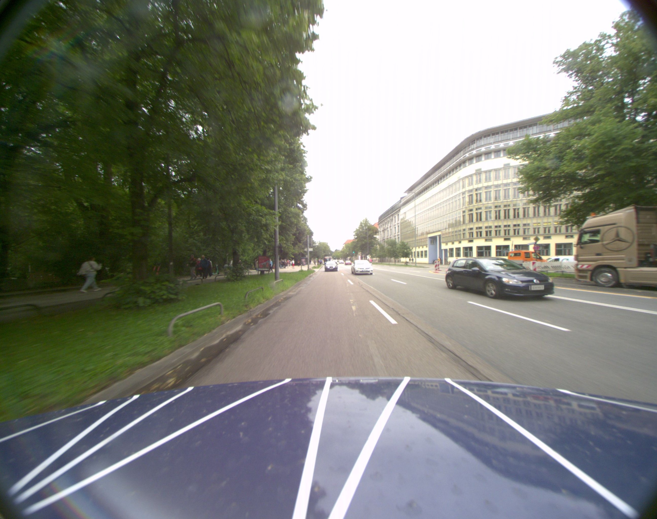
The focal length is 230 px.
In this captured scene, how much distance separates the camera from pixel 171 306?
7285mm

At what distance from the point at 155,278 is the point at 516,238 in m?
47.8

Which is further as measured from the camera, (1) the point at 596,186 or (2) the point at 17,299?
(1) the point at 596,186

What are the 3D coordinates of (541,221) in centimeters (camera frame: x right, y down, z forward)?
(3350, -640, 3657)

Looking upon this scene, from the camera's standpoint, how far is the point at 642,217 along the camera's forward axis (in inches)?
425

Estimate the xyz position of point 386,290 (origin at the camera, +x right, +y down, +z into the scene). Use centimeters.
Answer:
(297, 150, 1207)

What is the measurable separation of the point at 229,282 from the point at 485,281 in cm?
1289

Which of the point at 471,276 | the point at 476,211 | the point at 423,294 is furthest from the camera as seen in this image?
the point at 476,211

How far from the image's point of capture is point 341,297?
10.3 metres

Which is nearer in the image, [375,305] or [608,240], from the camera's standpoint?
[375,305]

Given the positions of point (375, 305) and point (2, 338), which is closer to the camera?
point (2, 338)

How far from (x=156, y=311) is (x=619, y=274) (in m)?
18.9

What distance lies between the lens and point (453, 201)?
46.5 m

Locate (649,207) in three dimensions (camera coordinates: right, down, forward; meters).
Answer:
(18.02, -3.06, 13.01)

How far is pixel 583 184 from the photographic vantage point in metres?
15.4

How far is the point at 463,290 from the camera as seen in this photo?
31.0 ft

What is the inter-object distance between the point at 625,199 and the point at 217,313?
2059cm

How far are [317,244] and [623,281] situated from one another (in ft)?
151

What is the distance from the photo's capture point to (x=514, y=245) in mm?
38146

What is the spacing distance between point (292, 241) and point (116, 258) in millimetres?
11239

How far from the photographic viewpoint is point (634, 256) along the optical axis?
1020 cm

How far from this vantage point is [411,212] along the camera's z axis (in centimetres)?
7052

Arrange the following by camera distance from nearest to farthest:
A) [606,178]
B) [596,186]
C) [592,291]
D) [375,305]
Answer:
[375,305], [592,291], [606,178], [596,186]
